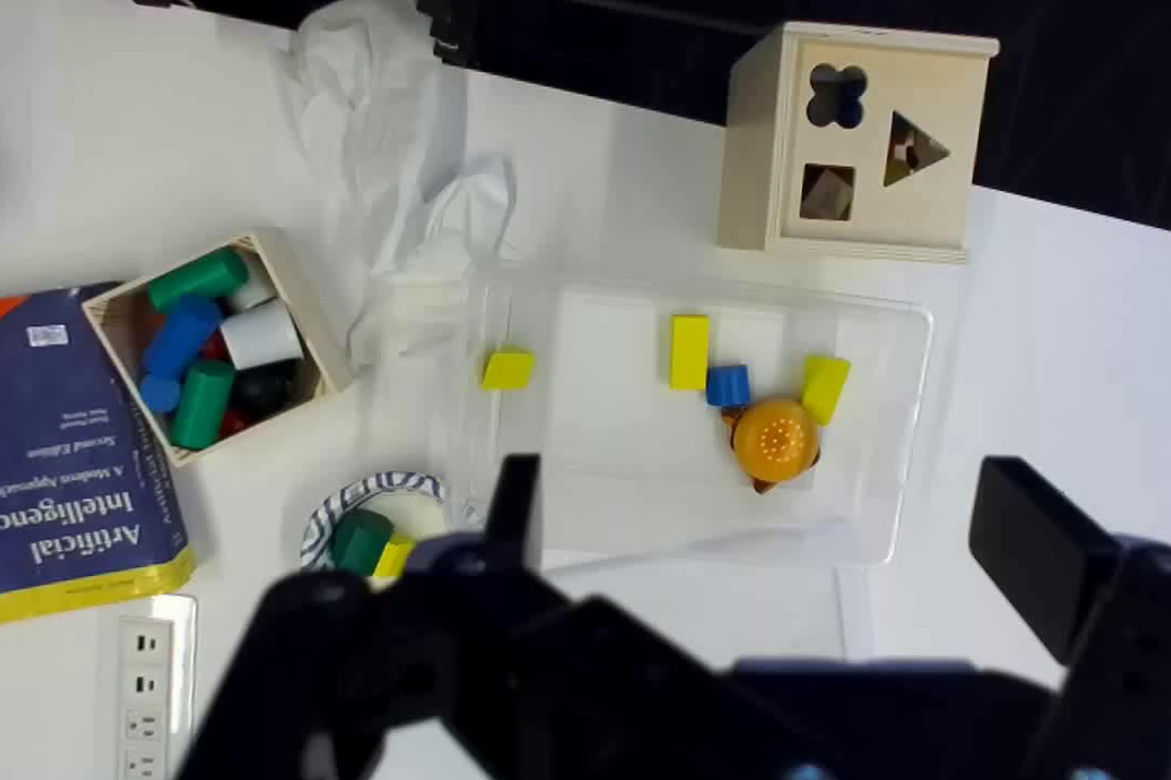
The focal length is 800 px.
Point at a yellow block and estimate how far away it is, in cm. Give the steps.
Position in the image: (689, 323)
Edges: (688, 389), (691, 314)
Apparent size = √((691 - 688)² + (389 - 314)²) = 75 px
Real size ≈ 6.0 cm
Distance = focal length · real size / apparent size = 800 · 6.0 / 75 = 64.0 cm
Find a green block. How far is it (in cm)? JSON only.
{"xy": [363, 532], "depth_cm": 62.0}
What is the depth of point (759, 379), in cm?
66.9
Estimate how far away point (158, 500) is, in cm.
61.3
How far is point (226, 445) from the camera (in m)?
0.640
